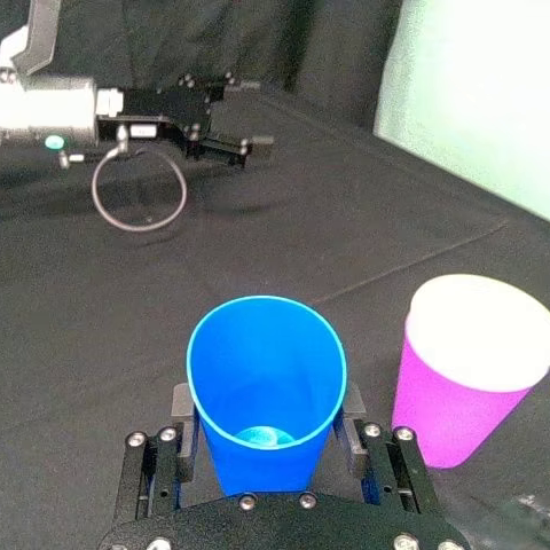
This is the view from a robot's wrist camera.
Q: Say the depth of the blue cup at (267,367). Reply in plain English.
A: 0.205 m or so.
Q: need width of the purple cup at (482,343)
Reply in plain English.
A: Close to 0.061 m.
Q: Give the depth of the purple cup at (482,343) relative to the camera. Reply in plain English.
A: Close to 0.200 m.
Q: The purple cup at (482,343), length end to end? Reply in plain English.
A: It's about 0.099 m long.
